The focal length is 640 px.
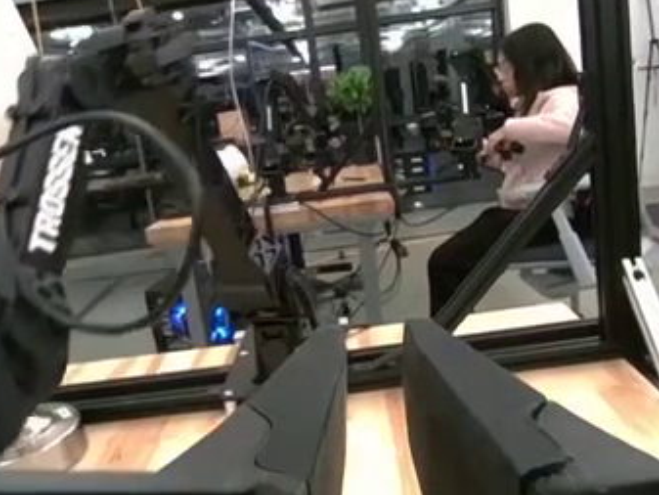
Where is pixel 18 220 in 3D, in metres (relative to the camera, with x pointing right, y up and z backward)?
(-0.190, 0.017, -0.381)

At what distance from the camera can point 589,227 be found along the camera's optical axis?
67.7 cm

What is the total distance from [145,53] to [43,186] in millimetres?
131

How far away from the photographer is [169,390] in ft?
2.330

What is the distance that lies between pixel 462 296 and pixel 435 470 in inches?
22.80

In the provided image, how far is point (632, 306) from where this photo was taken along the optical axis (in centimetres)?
63.2

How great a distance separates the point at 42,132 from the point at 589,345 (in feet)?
1.832

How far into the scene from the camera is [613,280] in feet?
2.112

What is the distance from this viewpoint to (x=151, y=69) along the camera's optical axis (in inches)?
18.32

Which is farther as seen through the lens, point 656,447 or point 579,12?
point 579,12

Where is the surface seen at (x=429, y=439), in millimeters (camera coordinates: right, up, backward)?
(14, -27, -88)

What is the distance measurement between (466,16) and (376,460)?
4.631 metres

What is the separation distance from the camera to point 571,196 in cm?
67.3

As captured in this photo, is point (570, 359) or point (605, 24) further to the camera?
point (570, 359)

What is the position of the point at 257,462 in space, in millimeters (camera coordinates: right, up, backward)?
(-7, -21, -61)

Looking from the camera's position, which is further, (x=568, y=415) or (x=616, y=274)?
(x=616, y=274)

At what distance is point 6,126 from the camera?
502mm

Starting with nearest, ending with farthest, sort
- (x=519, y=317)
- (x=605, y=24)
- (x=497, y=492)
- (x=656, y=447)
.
(x=497, y=492) → (x=656, y=447) → (x=605, y=24) → (x=519, y=317)

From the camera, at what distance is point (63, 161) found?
40.1cm

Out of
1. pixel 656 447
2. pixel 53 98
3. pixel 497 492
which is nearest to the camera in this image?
pixel 497 492

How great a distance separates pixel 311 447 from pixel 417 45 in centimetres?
500.6

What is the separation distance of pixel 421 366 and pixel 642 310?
59.7cm

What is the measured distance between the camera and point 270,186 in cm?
208.1
